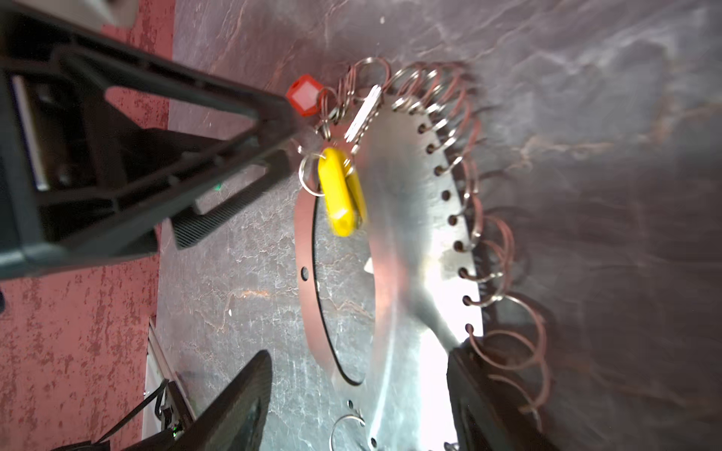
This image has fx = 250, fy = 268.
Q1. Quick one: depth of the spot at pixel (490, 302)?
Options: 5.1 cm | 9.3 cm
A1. 9.3 cm

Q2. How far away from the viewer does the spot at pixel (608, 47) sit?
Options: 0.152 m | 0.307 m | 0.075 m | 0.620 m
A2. 0.075 m

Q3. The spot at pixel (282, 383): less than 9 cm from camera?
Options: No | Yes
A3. No

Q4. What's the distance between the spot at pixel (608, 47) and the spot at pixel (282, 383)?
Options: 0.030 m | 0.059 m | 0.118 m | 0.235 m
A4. 0.235 m

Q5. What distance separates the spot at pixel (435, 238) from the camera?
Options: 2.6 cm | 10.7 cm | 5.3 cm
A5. 10.7 cm

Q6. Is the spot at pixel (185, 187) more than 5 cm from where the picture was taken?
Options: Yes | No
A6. Yes

